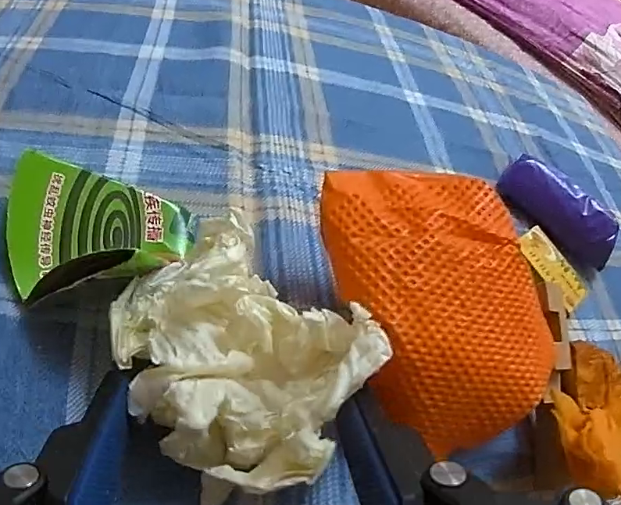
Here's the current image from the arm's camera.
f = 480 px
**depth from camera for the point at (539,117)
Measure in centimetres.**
32.5cm

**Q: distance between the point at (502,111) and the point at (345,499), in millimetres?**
276mm

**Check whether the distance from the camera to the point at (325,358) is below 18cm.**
Yes

